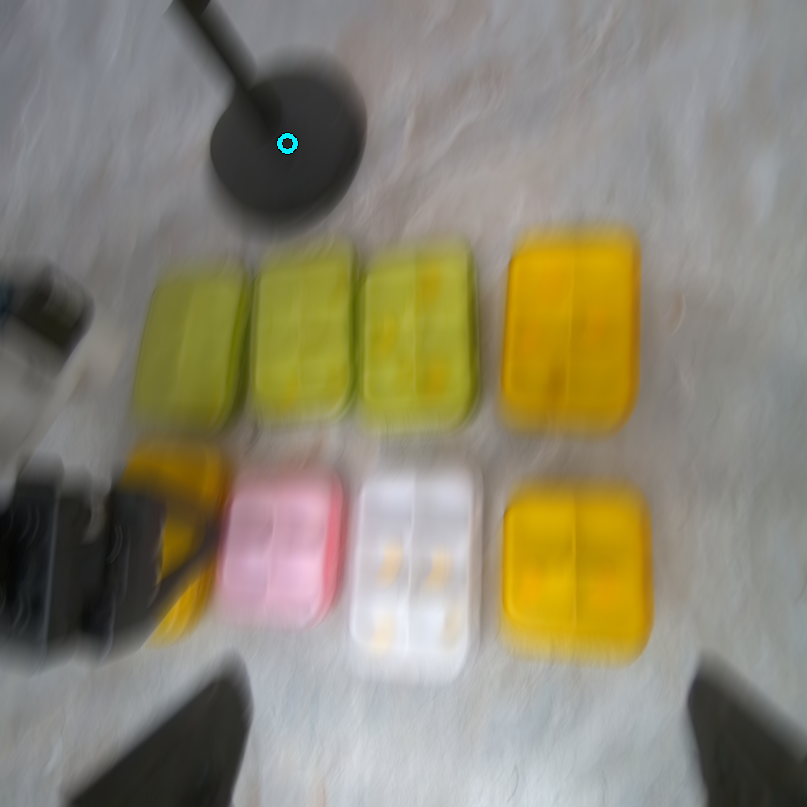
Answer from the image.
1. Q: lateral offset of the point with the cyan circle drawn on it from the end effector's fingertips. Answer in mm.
122 left
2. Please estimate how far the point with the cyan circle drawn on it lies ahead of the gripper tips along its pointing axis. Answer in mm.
299
